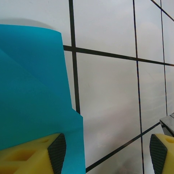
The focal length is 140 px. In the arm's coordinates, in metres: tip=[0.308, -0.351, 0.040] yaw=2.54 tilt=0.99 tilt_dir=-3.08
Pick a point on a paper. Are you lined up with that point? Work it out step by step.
Paper: at (26, 90)
Going straight down, the gripper lands at: (80, 133)
Gap right in the picture ~ -0.041 m
Gap up in the picture ~ 0.031 m
Picture right, in the arm's axes = (cos(yaw), sin(yaw)) = (cos(2.54), sin(2.54)) = (-0.824, 0.566)
Picture up, in the arm's axes = (-sin(yaw), cos(yaw)) = (-0.566, -0.824)
Move = gap right * picture right + gap up * picture up = -0.041 * (-0.824, 0.566) + 0.031 * (-0.566, -0.824) = (0.016, -0.049) m
New position = tip + move = (0.308, -0.351) + (0.016, -0.049) = (0.324, -0.400) m
Length of the move = sqrt(0.016**2 + (-0.049)**2) = 0.052 m
Lined up (within 0.02 m)? 0.052 >= 0.02, so no
